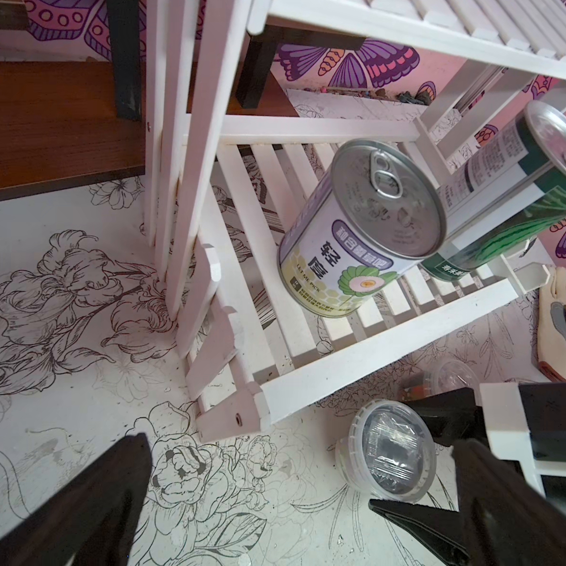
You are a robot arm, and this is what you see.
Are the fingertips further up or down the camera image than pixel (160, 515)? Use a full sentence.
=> In the camera image, the fingertips appear further up.
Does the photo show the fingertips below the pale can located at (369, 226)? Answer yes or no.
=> Yes.
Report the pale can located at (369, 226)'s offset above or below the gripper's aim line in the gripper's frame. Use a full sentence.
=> For the arm to point straight at the pale can located at (369, 226), its up/down shift in the gripper's frame is 3.5 centimetres up.
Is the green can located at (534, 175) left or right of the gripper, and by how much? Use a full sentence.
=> I need to move sideways to line up with the green can located at (534, 175), and the move is 14.4 centimetres to the right.
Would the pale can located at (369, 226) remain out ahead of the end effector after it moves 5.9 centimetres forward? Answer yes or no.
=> Yes.
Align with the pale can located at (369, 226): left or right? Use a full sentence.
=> To grasp the pale can located at (369, 226), the jaws have to slide right.
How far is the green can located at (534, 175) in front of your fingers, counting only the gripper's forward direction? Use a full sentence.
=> The approach-axis offset between the TCP and the green can located at (534, 175) is 14.1 centimetres.
